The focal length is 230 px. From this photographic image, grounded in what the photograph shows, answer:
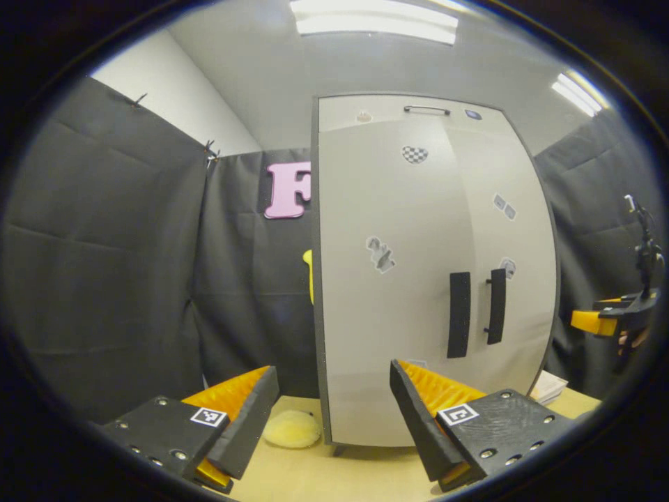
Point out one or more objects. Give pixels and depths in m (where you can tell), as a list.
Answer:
- coaster (292, 428)
- table (327, 474)
- cabinet (431, 279): 0.328 m

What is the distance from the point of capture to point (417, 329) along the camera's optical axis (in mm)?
324

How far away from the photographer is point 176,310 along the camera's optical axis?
0.699 m

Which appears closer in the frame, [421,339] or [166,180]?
[421,339]

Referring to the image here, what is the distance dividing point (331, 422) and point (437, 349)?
0.904 ft

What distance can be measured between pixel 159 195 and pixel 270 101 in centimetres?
175.7

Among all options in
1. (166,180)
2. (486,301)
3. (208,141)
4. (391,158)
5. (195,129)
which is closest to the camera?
(486,301)

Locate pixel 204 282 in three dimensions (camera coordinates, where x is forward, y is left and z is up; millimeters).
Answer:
(825, 552, -149)

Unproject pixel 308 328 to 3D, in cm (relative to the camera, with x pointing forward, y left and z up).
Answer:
(82.1, 10.1, -34.6)

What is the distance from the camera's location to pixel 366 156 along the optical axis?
1.226 feet

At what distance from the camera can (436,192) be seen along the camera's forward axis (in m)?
0.341

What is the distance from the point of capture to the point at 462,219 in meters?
0.331

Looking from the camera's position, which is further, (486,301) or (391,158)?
(391,158)

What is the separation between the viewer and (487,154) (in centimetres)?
35.2

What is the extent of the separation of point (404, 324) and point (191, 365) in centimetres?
88.6

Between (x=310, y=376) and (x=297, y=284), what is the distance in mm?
446

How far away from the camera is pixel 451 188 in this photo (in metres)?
0.338

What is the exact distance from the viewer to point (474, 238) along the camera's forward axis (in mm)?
326
